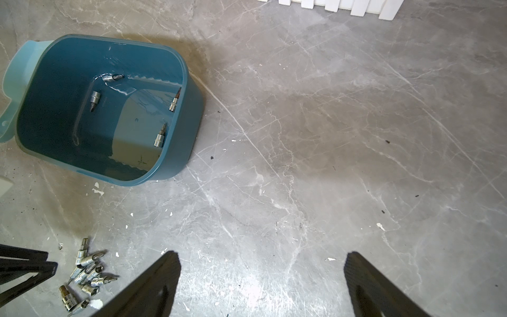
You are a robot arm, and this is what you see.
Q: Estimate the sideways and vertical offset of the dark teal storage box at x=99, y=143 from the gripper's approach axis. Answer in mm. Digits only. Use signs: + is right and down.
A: (-265, 23)
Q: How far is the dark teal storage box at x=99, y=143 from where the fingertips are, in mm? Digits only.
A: 339
